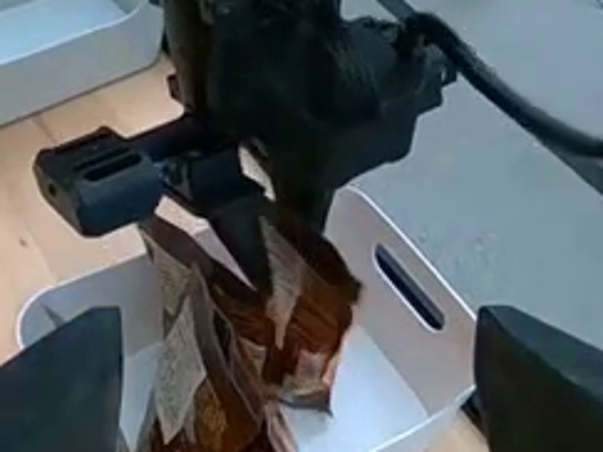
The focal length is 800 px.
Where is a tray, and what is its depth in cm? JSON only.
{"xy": [23, 21], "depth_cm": 64.6}
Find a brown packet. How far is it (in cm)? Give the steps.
Position in the image: (313, 286)
Opposite edges: (267, 308), (354, 310)
Size in pixels = √((354 − 267)² + (310 − 308)²) = 87 px
Real size ≈ 3.8 cm
Distance from the camera = focal length × real size / size in pixels = 800 × 3.8 / 87 = 34.9 cm
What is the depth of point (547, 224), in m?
1.67
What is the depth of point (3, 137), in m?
0.56
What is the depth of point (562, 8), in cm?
220.3
